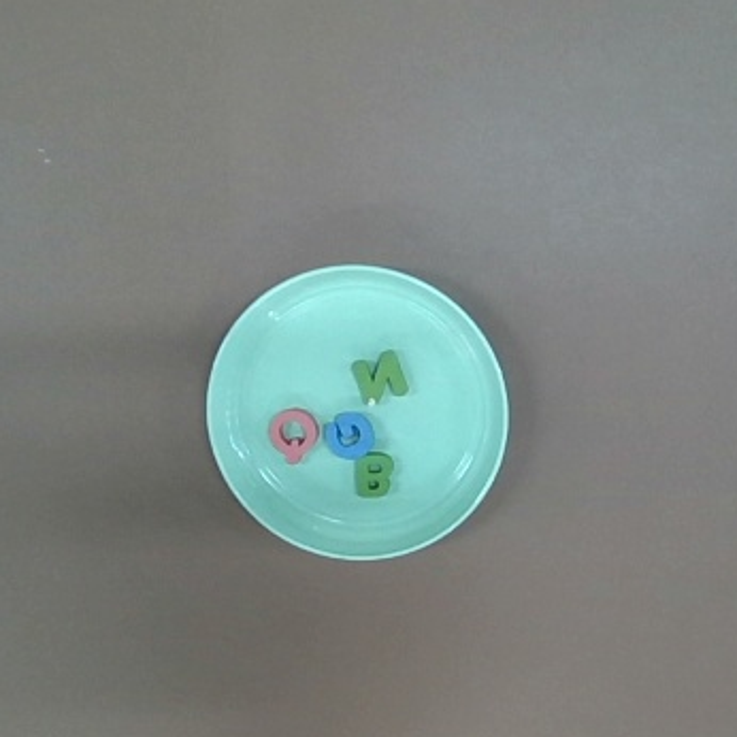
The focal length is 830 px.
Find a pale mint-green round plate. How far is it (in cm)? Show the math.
Pixel: (305, 346)
Edges: (207, 413), (508, 413)
Size in pixels = 508 − 207 = 301 px
Actual size ≈ 19.8 cm
Depth = focal length × actual size ÷ size in pixels = 830 × 19.8 ÷ 301 = 54.6 cm
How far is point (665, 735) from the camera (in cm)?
63.9
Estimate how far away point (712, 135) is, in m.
0.52
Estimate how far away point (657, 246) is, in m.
0.54
